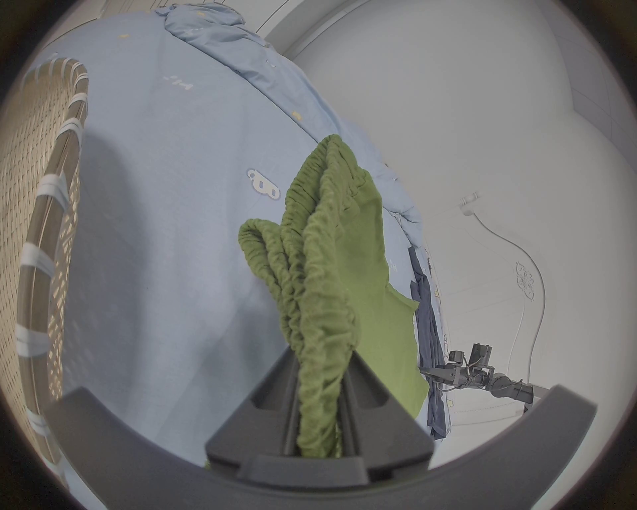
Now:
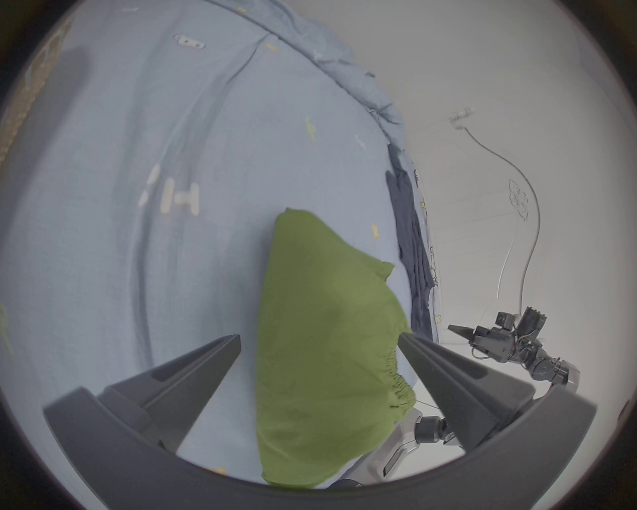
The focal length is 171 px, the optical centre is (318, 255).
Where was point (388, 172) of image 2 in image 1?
[412, 282]
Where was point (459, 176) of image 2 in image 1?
[469, 264]
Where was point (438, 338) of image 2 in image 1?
[451, 422]
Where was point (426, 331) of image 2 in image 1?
[440, 422]
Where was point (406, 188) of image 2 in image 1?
[425, 292]
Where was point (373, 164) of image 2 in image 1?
[402, 284]
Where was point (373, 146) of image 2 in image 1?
[400, 260]
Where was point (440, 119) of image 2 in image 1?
[450, 205]
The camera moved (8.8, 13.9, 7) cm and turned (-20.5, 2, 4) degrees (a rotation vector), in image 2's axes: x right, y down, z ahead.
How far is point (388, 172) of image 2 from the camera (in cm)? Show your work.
Same point in image 1: (412, 282)
Lens distortion: too large to triangulate
Depth by eye ≈ 49.6 cm
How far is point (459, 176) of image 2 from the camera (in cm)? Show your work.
Same point in image 1: (469, 264)
Lens distortion: too large to triangulate
Depth by eye ≈ 75.4 cm
